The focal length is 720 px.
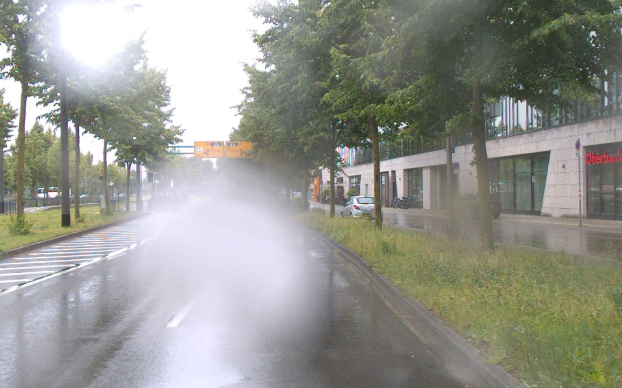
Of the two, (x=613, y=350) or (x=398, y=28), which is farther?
(x=398, y=28)

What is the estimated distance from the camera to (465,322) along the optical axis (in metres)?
7.91

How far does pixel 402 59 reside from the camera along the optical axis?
1589 centimetres

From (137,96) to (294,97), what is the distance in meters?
11.7

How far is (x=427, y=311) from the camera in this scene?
9.17 m

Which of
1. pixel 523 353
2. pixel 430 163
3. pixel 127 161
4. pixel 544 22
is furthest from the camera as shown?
pixel 430 163

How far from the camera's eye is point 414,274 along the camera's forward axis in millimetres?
11915

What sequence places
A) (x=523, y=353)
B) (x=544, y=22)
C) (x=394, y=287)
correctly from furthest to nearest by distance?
(x=544, y=22) → (x=394, y=287) → (x=523, y=353)

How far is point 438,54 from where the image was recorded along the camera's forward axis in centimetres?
1695

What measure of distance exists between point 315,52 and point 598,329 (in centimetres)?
1873

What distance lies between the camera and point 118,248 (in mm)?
20564

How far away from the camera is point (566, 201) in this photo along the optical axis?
128 ft

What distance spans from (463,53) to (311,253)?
43.0 metres

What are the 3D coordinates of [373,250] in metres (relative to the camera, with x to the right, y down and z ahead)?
(1.42, 1.24, 16.57)

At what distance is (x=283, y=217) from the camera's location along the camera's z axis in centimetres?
4343

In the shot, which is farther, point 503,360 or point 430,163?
point 430,163

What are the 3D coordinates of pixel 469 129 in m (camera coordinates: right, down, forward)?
(3.21, -1.26, 14.78)

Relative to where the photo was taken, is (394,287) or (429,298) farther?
(394,287)

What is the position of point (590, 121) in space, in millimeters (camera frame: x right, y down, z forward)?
(13844, -3434, 36464)

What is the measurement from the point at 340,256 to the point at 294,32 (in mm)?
7474

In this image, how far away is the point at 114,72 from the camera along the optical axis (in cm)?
3171

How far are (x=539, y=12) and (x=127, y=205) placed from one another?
146 feet

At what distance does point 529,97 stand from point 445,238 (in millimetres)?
4383
